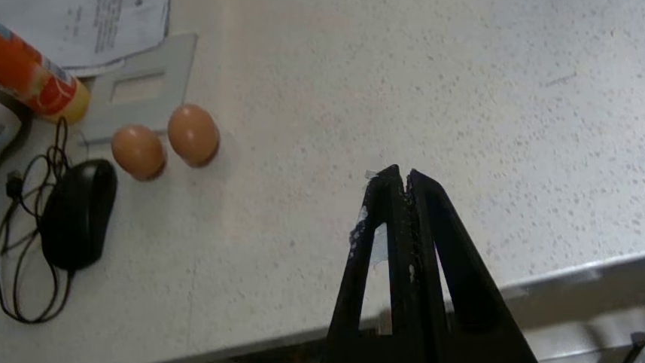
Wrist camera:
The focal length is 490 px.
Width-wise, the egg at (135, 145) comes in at 0.046 meters.
